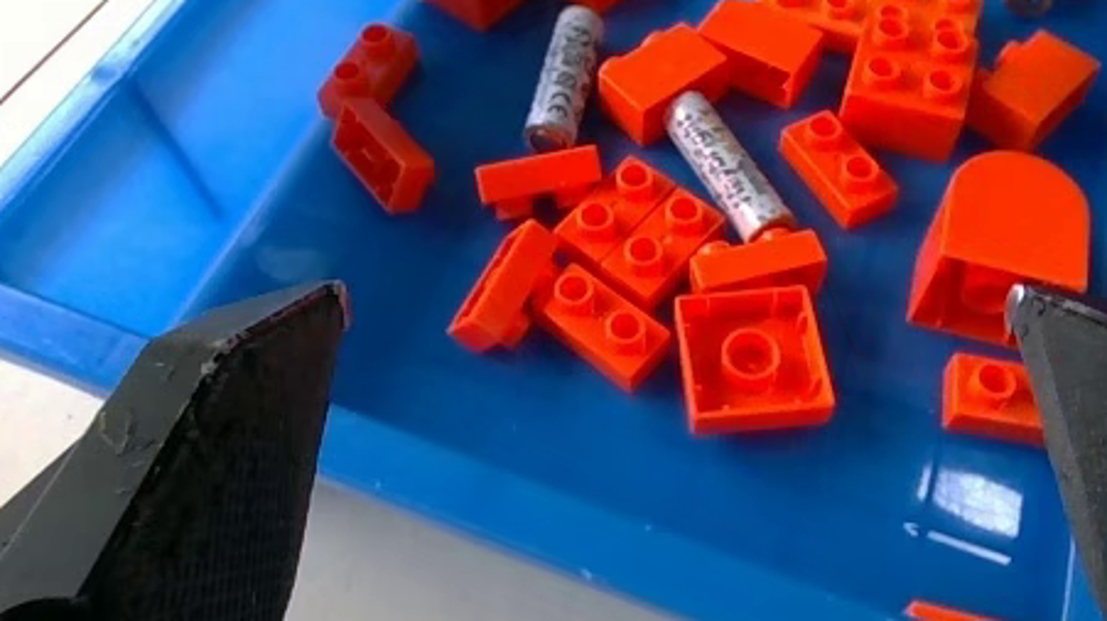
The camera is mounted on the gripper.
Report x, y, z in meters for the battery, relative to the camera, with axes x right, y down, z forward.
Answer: [0.028, -0.024, 0.234]
